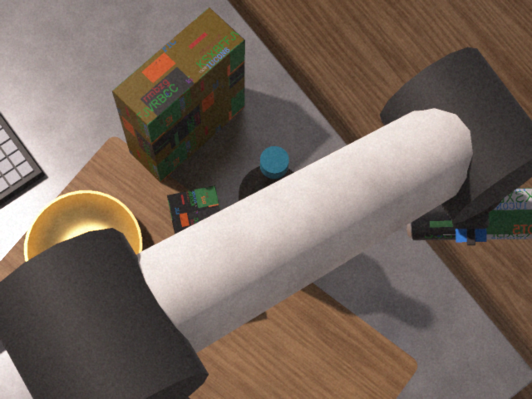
How far back from the lens is the point at (x=162, y=174)? In feet, please. Roughly is fine. Number only.
4

How far off is the box at (x=183, y=94) from whoever took this picture? In feet, please. Roughly is fine. Number only.
4

The point at (x=318, y=257) or the point at (x=204, y=122): which one is farther away from the camera?
point at (x=204, y=122)

